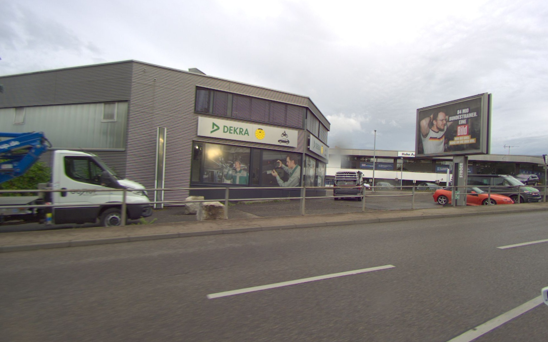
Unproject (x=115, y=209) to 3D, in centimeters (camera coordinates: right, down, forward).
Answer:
(-438, 102, 802)

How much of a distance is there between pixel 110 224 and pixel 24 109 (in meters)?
15.2

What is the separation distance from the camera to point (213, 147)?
643 inches

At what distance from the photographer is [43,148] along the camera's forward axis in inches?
317

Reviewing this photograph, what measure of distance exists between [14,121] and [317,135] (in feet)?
64.7

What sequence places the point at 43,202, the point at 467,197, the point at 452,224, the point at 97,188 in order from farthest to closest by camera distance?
the point at 467,197
the point at 452,224
the point at 97,188
the point at 43,202

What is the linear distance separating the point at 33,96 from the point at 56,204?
1502cm

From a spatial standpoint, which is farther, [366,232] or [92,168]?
[92,168]

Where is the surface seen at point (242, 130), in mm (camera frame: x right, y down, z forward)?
(-1828, -2240, 16647)

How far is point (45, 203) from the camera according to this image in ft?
20.7

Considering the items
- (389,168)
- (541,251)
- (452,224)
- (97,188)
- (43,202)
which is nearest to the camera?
(541,251)

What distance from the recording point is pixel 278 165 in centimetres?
1804

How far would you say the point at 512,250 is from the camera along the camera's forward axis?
224 inches

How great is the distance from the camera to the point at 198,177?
19.7 metres

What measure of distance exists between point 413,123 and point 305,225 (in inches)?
500

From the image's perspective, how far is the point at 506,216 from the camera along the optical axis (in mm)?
10095

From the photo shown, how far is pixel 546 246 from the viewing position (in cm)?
622

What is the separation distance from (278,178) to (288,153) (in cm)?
172

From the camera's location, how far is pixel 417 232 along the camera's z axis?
7.24 meters

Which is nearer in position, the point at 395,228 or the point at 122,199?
the point at 122,199

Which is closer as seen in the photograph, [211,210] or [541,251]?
[541,251]

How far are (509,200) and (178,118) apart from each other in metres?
17.7

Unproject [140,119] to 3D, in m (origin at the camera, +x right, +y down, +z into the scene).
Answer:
(-6.74, -2.47, 14.62)
